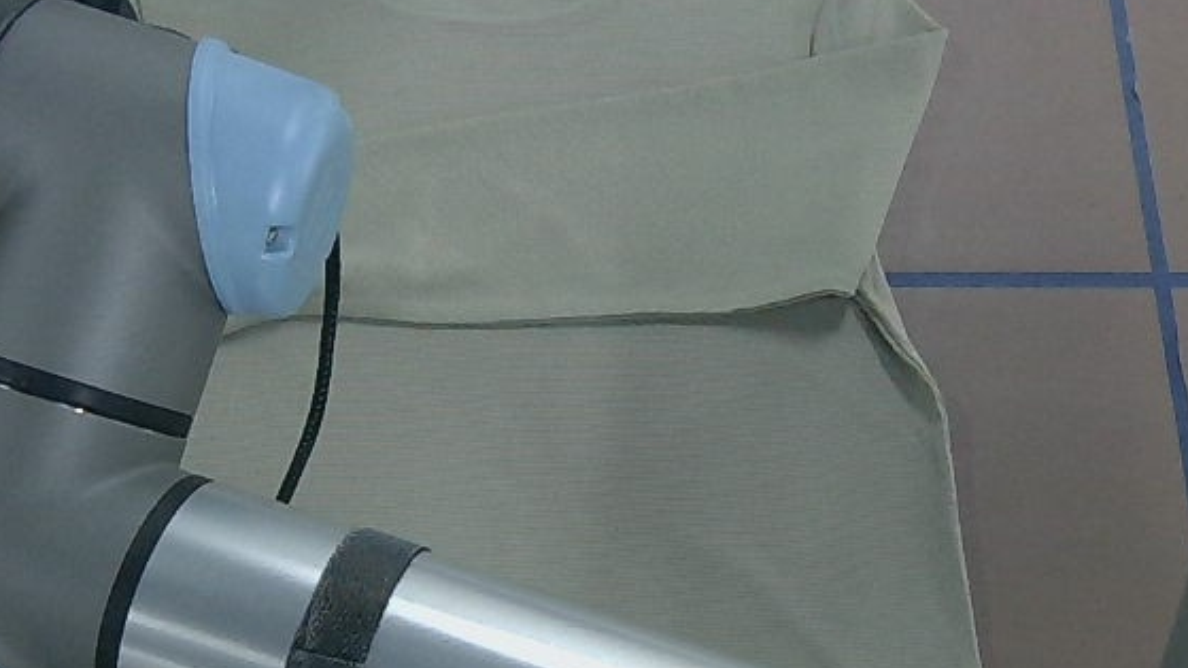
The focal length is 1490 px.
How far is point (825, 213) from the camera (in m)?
0.894
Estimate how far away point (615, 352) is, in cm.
88.3
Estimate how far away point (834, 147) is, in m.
0.922
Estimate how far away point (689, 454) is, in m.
0.858
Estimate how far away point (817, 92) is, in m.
0.936
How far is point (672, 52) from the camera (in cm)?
95.7
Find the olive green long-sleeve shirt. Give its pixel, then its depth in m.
(623, 307), 0.888 m
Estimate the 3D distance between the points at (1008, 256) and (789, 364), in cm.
15.5
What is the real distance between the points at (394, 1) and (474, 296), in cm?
22.3
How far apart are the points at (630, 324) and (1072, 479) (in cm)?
27.1
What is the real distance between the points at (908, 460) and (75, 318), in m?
0.553
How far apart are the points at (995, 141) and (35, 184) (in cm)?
67.7
